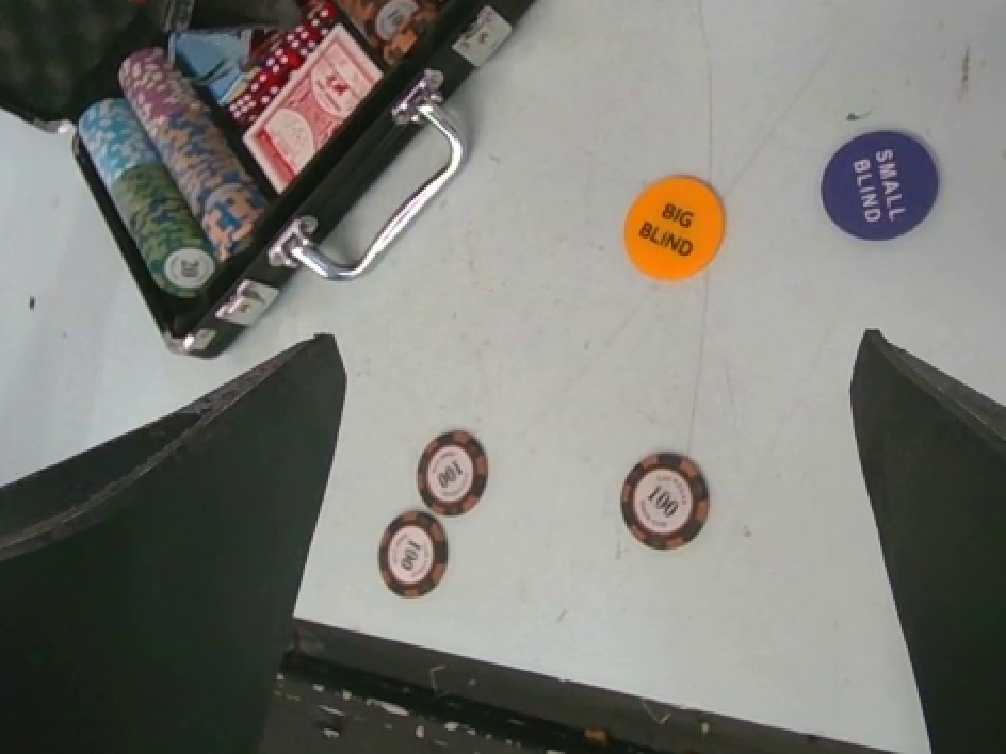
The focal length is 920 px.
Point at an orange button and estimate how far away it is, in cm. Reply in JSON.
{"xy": [672, 220], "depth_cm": 42.5}
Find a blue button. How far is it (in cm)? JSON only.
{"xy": [879, 182], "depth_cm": 38.5}
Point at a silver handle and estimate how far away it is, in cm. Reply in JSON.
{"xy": [423, 109], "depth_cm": 47.7}
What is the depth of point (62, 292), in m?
0.625
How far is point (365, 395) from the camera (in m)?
0.484
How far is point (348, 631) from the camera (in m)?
0.453
